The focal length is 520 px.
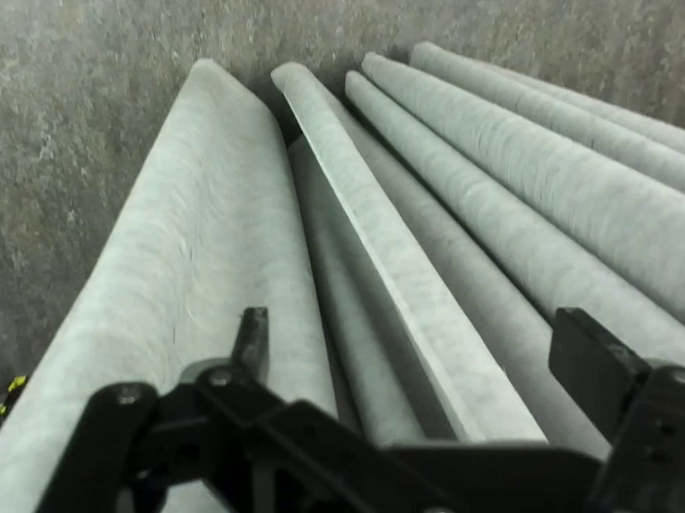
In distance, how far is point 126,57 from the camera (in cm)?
128.5

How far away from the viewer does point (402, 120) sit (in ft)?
2.580

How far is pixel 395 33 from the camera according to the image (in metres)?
1.356

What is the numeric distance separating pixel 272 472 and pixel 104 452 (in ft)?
0.098

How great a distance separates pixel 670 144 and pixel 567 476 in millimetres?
497

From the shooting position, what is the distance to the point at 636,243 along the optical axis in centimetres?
36.1

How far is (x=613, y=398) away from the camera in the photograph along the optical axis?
0.132m

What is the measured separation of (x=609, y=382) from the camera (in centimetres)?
13.3

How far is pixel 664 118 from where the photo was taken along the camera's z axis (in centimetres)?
154.2

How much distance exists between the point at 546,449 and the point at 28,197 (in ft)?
5.188

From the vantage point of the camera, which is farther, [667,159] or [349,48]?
[349,48]

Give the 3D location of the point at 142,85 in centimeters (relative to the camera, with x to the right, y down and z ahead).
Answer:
(-51.7, -44.2, 131.9)

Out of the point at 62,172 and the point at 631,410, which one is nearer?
the point at 631,410

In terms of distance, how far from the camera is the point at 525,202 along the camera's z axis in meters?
0.497

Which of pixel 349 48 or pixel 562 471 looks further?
pixel 349 48

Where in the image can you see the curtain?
(225, 214)

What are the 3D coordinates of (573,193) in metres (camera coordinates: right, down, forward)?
(0.181, -0.050, 0.428)
